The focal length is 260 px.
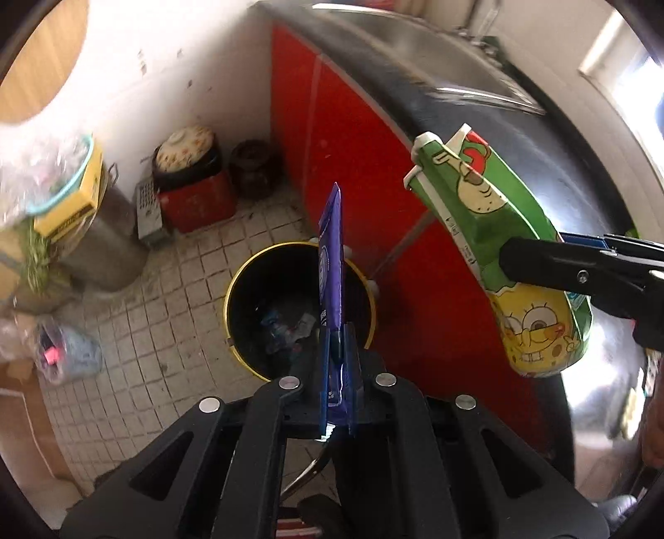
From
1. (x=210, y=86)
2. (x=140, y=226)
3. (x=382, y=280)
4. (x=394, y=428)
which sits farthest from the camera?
(x=140, y=226)

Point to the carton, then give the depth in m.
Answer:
[495, 247], 0.096 m

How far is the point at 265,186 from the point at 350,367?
95.6 cm

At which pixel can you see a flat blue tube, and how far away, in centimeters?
[331,265], 14.3 centimeters

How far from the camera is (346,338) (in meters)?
0.110

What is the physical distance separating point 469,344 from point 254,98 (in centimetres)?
99.6

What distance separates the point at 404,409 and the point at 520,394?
11.07 inches

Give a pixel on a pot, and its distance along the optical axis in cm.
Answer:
[185, 150], 66.2 cm

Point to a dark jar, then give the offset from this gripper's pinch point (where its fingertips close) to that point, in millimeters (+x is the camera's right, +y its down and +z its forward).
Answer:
[253, 170], offset (-287, -397, 719)

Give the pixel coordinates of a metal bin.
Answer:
(100, 241)

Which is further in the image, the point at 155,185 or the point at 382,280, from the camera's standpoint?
the point at 155,185

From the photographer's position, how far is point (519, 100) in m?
0.308

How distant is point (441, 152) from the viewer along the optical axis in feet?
0.305

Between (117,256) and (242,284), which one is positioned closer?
(242,284)

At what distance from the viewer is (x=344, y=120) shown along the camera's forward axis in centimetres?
41.0

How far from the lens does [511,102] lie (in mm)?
286

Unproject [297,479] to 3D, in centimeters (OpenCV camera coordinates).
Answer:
(-10.9, 66.2, 59.4)

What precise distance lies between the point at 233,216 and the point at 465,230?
1.011 meters

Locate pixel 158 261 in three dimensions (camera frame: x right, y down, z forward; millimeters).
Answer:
(-704, -33, 859)

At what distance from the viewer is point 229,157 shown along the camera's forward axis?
868mm

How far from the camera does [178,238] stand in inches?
35.69

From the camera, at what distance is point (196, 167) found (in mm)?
687
